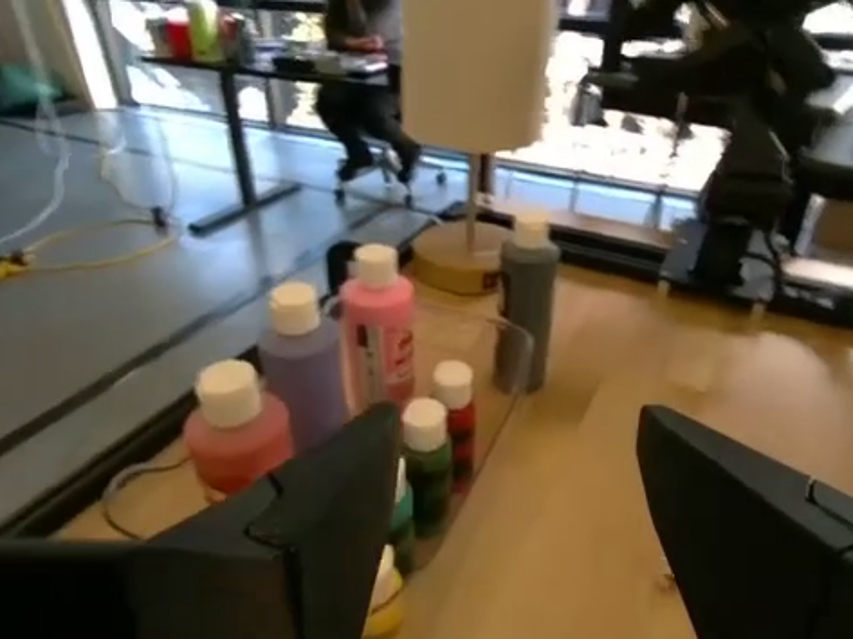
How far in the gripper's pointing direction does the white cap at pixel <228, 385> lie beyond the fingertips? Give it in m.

0.155 m.

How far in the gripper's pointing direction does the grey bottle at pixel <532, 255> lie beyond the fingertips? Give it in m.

0.362 m.

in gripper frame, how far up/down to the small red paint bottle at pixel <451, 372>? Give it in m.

0.107 m down.

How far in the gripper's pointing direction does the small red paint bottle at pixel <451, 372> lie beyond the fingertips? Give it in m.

0.262 m.

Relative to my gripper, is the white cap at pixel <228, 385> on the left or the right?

Left.

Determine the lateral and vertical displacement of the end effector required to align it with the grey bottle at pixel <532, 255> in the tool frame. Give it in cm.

4.4 cm to the right; 5.0 cm down.

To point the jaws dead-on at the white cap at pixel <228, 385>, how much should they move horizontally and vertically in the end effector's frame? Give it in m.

0.123 m to the left; 0.066 m down.

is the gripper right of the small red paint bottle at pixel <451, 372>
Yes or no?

Yes.

